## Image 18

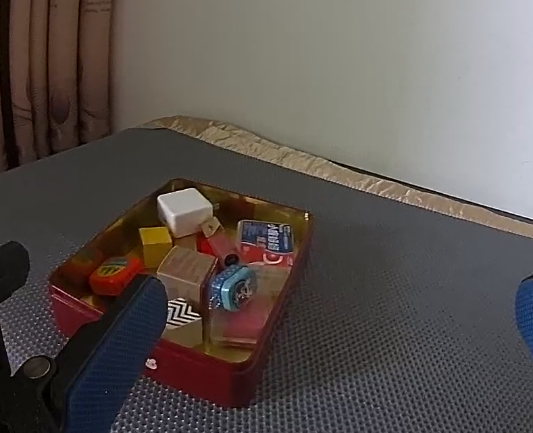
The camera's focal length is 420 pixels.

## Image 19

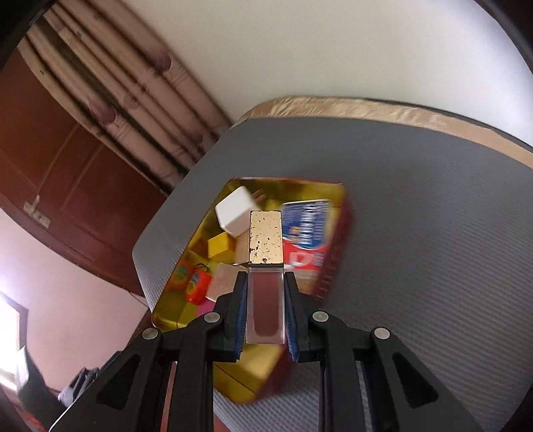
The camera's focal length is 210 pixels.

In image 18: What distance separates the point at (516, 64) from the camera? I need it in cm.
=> 52.6 cm.
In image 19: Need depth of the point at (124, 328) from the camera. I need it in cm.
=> 103.4 cm.
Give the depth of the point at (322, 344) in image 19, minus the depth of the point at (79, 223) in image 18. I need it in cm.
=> -40.8 cm.
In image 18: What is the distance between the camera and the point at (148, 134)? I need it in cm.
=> 75.1 cm.
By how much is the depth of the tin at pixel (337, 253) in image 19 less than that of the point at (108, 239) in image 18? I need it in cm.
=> 18.6 cm.
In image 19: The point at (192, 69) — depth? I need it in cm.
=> 56.7 cm.
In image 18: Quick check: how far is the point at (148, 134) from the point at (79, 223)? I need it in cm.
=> 32.2 cm.
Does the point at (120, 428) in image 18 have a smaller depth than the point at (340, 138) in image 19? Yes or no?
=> Yes.
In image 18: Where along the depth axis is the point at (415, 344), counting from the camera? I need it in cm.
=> 35.8 cm.
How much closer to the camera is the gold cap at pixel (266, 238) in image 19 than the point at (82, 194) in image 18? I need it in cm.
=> 41.3 cm.
